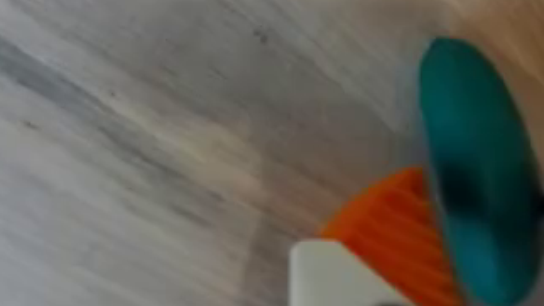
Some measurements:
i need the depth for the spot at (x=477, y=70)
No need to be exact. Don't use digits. nineteen centimetres
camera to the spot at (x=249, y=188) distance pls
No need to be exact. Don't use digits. nineteen centimetres
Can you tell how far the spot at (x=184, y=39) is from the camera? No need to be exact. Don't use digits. eighteen centimetres
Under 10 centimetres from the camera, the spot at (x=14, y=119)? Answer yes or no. no
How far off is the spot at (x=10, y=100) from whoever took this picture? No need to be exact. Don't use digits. seventeen centimetres
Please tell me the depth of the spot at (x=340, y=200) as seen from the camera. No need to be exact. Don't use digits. nineteen centimetres
